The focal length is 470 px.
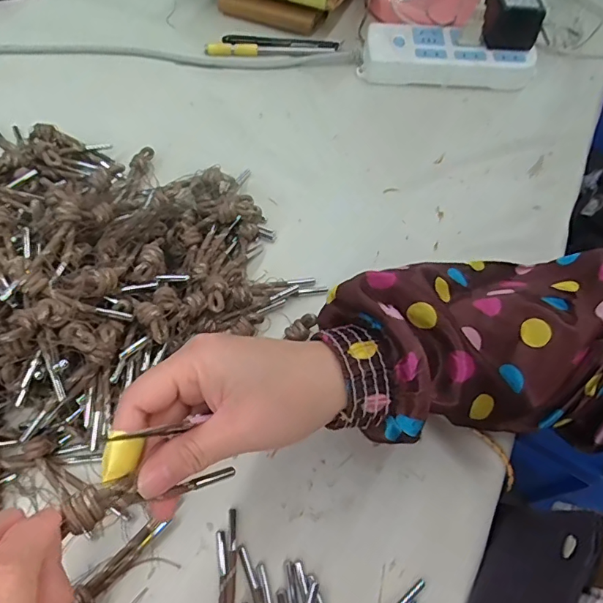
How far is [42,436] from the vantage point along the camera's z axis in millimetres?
304

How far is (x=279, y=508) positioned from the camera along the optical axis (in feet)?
0.979

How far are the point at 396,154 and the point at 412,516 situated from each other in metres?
0.325

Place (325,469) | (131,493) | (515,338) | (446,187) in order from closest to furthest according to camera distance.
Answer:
(131,493) → (515,338) → (325,469) → (446,187)

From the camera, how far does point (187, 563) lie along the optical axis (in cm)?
28.2

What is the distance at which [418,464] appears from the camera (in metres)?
0.315

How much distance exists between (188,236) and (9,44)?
0.378m

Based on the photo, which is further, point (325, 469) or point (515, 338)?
point (325, 469)

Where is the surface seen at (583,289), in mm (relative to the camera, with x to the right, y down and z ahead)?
(182, -8, 302)

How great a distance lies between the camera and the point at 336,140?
18.42 inches

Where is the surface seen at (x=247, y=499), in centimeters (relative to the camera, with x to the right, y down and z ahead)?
(-3.5, 12.7, 30.1)

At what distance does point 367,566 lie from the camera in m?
0.284

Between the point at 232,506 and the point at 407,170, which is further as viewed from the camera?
the point at 407,170

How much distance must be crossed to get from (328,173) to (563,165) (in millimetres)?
232

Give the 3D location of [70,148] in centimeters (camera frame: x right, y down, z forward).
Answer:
(-20.9, -13.9, 42.5)

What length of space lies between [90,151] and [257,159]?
0.157m

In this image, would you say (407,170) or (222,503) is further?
(407,170)

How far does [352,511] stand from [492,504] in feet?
0.295

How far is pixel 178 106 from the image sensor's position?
49.8cm

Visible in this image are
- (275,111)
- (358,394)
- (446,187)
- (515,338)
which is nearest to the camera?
(358,394)

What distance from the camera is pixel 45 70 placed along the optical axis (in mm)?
517

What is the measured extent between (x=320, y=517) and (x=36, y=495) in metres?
0.179

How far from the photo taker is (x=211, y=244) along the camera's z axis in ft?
1.226
